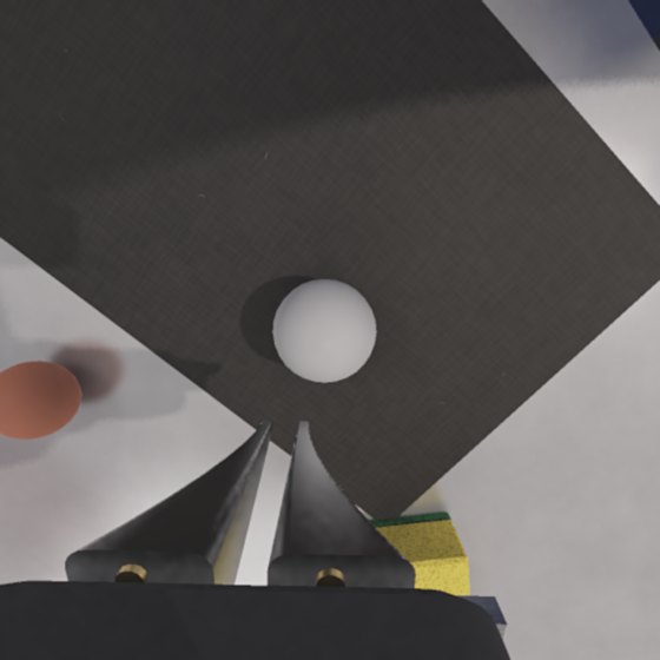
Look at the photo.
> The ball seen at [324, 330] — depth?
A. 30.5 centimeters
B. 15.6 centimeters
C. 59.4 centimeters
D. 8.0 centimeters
B.
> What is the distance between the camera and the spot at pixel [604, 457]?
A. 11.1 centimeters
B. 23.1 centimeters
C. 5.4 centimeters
B.
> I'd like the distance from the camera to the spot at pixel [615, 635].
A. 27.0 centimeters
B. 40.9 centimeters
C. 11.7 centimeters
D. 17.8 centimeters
A.
